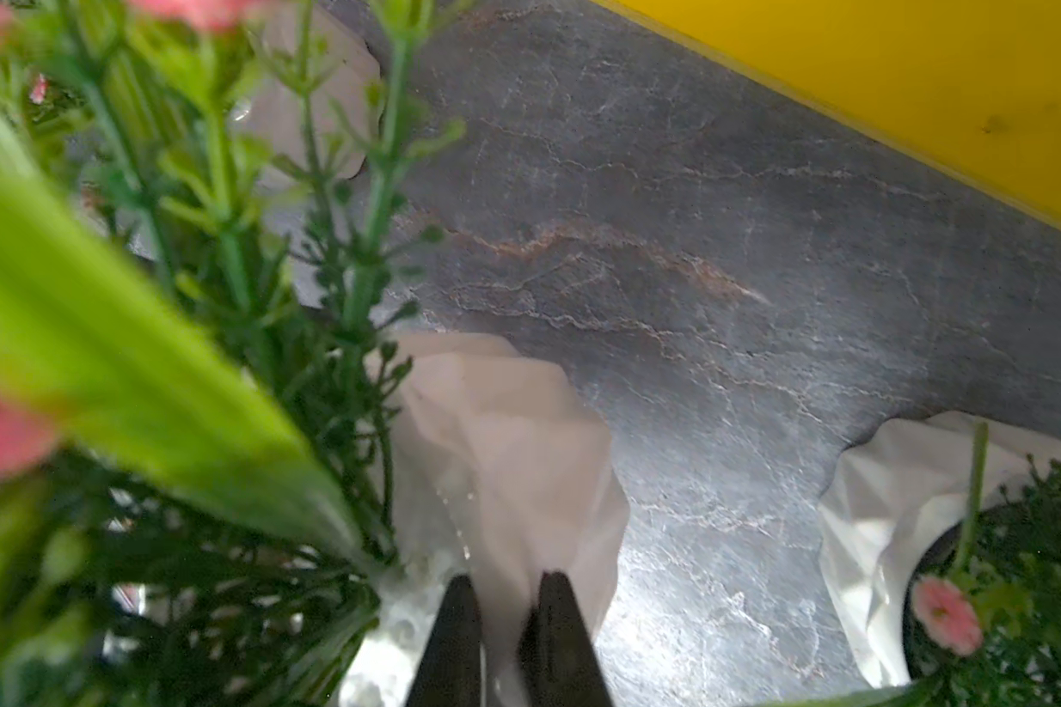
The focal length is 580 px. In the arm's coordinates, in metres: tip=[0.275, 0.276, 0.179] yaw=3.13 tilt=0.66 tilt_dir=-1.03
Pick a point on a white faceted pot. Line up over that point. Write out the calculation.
White faceted pot: at (473, 515)
Going straight down, the gripper lands at: (501, 614)
Error right in the picture ≈ -0.005 m
Error up in the picture ≈ 0.014 m
Picture right, in the arm's axes = (cos(yaw), sin(yaw)) = (cos(3.13), sin(3.13)) = (-1.000, 0.012)
Picture up, in the arm's axes = (-sin(yaw), cos(yaw)) = (-0.012, -1.000)
Move = error right × picture right + error up × picture up = -0.005 × (-1.000, 0.012) + 0.014 × (-0.012, -1.000) = (0.005, -0.014) m
New position = tip + move = (0.275, 0.276) + (0.005, -0.014) = (0.280, 0.262) m
Distance to move = √(0.005² + (-0.014)²) = 0.015 m
Lined up before moving (within 0.02 m)? 0.015 < 0.02, so yes
